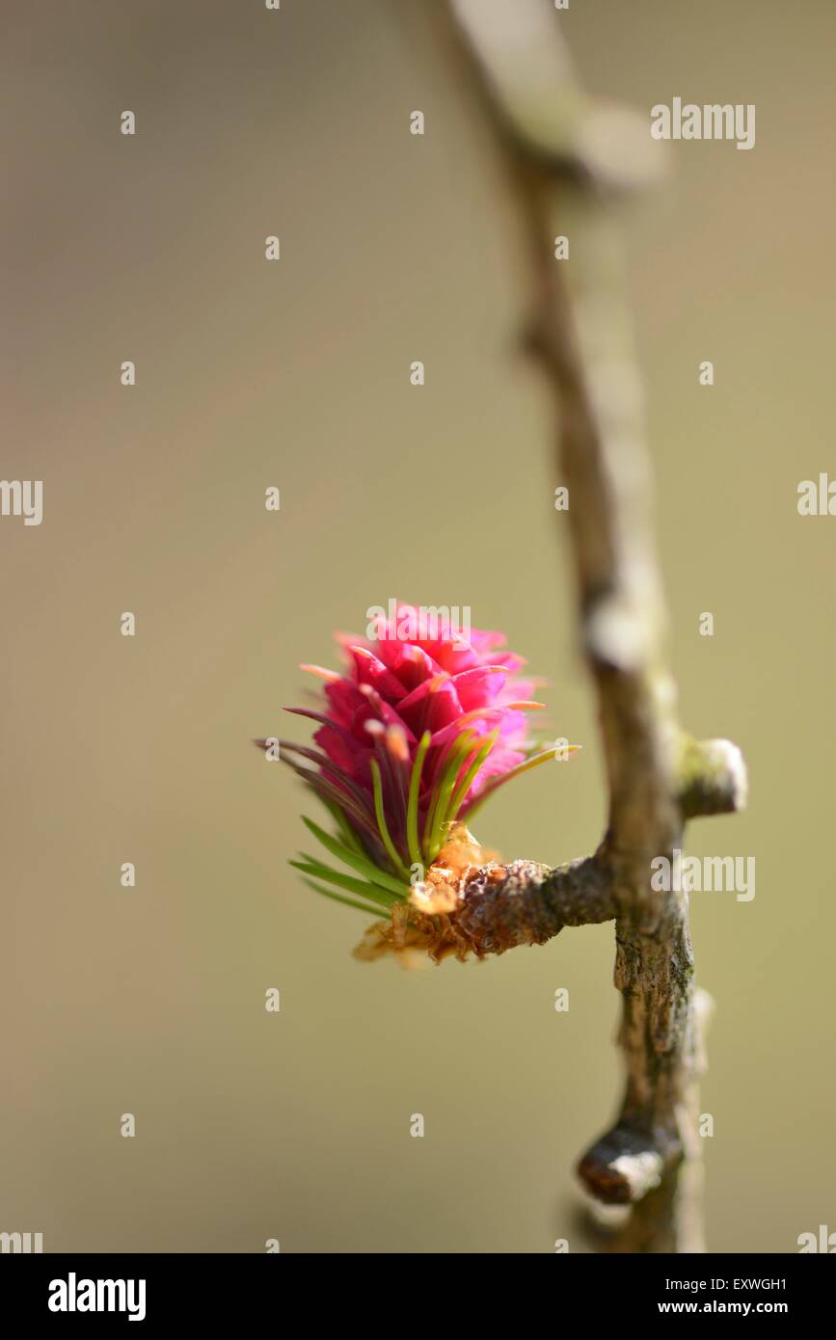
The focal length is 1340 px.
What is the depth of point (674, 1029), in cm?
6.4
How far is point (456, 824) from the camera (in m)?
0.069
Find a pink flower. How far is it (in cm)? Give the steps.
Location: (409, 746)
Edge pixels: (339, 897), (473, 629)
Apparent size = sqrt((473 - 339)**2 + (897 - 629)**2) = 300 px
Real size ~ 1.5 cm
Distance = focal length * real size / apparent size = 1340 * 1.5 / 300 = 6.7 cm
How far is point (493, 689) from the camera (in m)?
0.067
